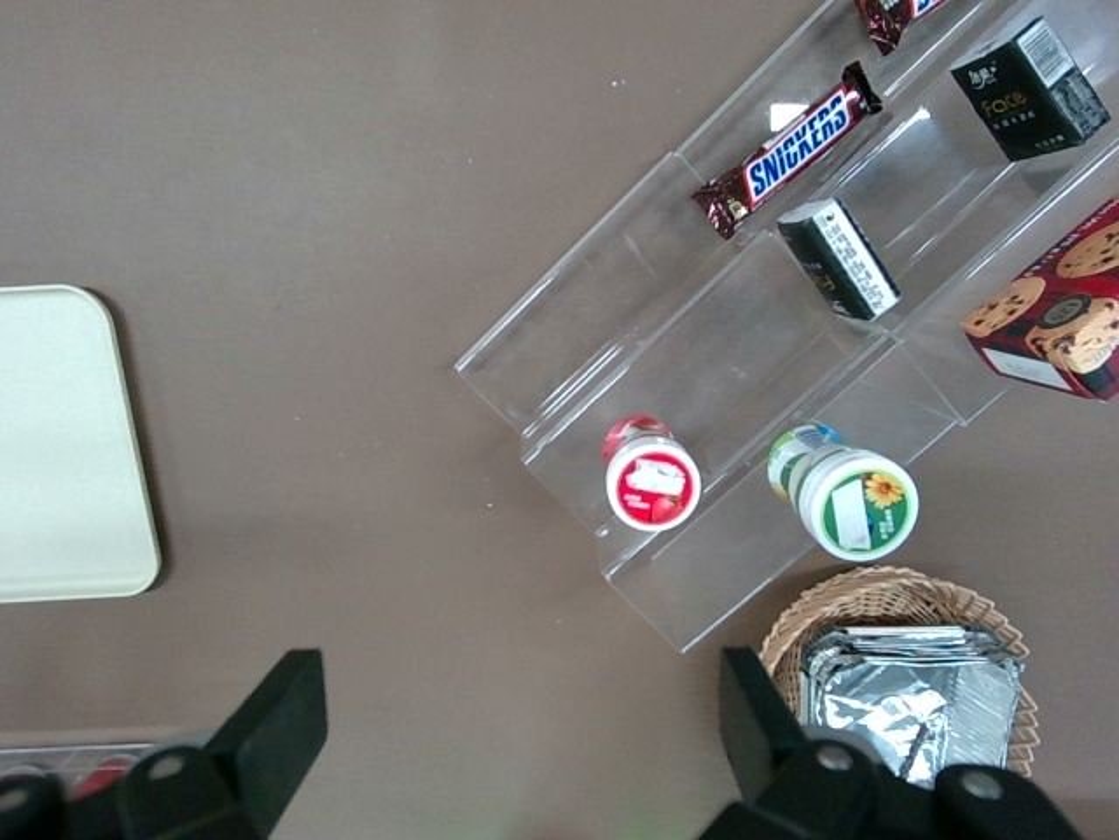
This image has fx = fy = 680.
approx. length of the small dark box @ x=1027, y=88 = 7.4 cm
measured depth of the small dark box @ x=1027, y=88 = 38.0 cm
